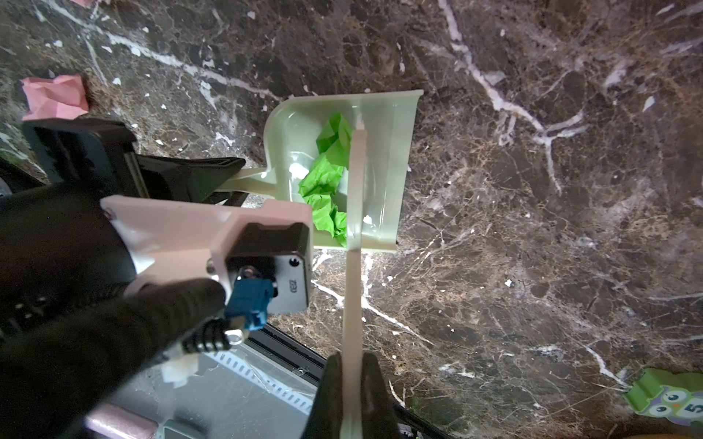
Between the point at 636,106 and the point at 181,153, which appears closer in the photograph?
the point at 636,106

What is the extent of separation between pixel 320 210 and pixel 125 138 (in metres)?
0.128

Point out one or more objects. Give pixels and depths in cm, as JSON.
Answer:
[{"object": "brush", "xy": [352, 266], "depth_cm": 11.1}]

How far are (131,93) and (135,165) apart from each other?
0.171 metres

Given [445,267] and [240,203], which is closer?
[240,203]

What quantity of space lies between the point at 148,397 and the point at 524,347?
629 mm

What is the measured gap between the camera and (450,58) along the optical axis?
0.176 metres

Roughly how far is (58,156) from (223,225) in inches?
3.40

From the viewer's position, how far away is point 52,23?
212 millimetres

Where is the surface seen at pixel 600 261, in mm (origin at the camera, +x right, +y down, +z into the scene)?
(224, 27, 219)

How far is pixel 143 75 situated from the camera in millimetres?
218

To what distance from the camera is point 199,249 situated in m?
0.118

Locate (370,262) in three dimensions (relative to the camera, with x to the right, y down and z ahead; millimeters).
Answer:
(23, 34, 261)

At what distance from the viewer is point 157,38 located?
20.3 cm

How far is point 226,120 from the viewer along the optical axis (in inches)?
8.76

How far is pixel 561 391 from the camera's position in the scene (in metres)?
0.291

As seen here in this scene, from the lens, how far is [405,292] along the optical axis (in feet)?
0.886

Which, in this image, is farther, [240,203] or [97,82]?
[97,82]
